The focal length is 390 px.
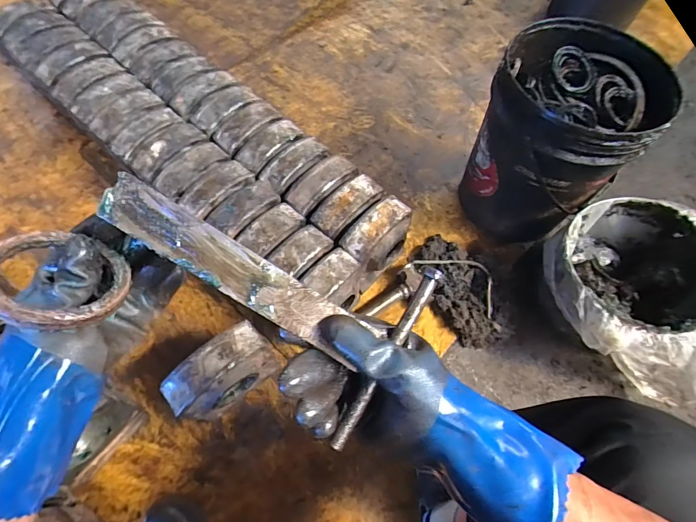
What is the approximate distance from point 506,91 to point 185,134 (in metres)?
0.680

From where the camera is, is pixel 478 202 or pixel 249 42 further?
pixel 249 42

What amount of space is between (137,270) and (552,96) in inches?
30.58

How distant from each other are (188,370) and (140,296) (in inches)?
13.25

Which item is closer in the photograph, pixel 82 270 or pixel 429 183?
pixel 82 270

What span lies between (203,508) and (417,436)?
25.86 inches

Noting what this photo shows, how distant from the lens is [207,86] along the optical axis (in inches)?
37.21

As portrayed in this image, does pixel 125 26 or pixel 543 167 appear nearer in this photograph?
pixel 543 167

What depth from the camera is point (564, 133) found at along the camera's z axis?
70.7 centimetres

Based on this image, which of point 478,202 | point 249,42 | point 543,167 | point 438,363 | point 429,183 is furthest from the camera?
point 249,42

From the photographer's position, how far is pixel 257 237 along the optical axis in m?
0.764

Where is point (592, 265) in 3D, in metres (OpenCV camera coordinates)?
(0.644, 0.011, 1.022)

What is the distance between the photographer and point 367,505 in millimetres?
756

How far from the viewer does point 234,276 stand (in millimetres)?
296

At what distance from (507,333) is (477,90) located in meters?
0.823

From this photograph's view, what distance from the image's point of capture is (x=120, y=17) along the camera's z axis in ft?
3.396

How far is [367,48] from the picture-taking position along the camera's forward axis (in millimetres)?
1337

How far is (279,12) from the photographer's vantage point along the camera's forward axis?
1364 millimetres

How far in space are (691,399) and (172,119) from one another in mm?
1467

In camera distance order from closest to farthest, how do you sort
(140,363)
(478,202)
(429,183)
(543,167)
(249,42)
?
1. (543,167)
2. (140,363)
3. (478,202)
4. (429,183)
5. (249,42)

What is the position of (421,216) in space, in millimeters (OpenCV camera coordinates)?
(193, -118, 1034)

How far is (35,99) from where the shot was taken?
118.1 centimetres

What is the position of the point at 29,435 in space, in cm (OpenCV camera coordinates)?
(-23.9, 13.1, 29.9)
